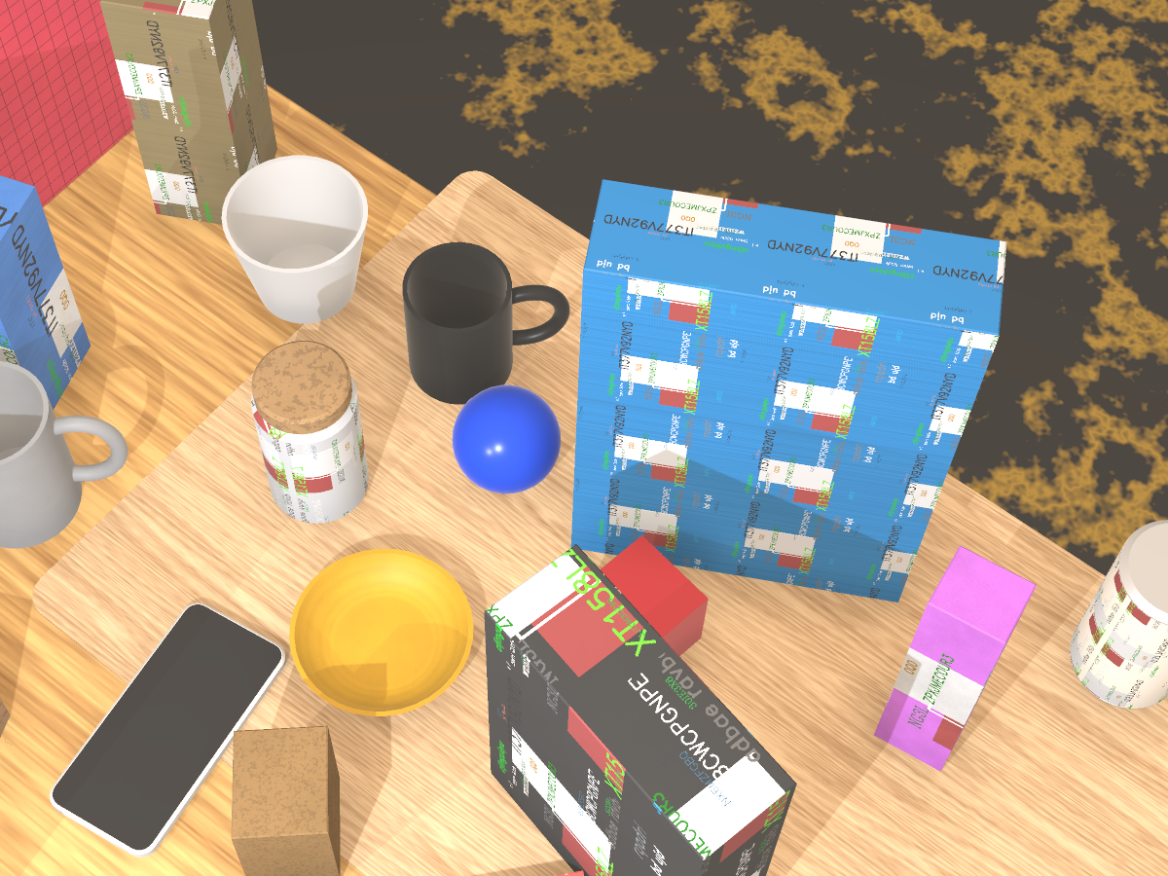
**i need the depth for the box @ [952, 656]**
40.7 in.

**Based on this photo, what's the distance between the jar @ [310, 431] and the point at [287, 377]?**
About 1.3 in.

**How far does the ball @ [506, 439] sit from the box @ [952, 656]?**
My estimate is 11.9 in.

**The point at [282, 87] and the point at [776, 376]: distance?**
The distance is about 51.6 in.

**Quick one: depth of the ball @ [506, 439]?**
That's 46.5 in.

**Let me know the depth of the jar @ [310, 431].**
It's roughly 44.2 in from the lens.

